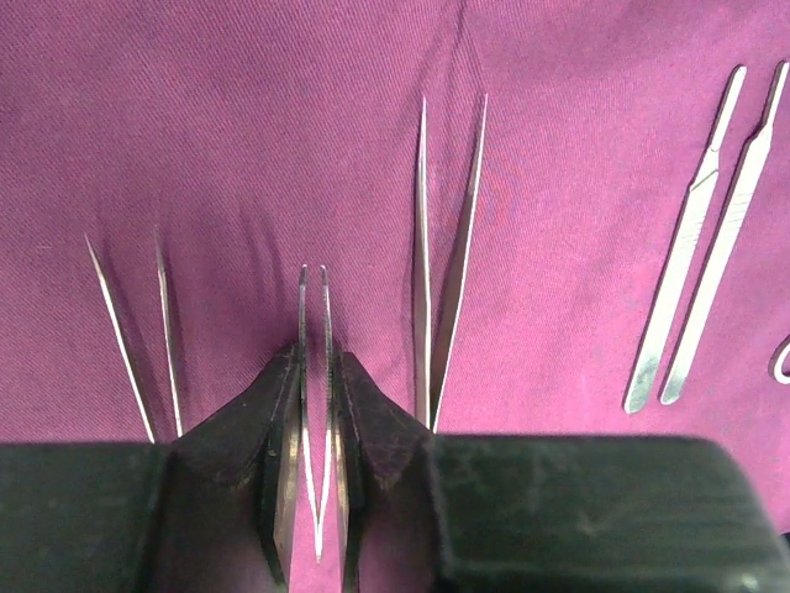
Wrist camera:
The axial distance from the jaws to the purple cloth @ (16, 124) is 0.010 m.
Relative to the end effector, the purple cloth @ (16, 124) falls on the left.
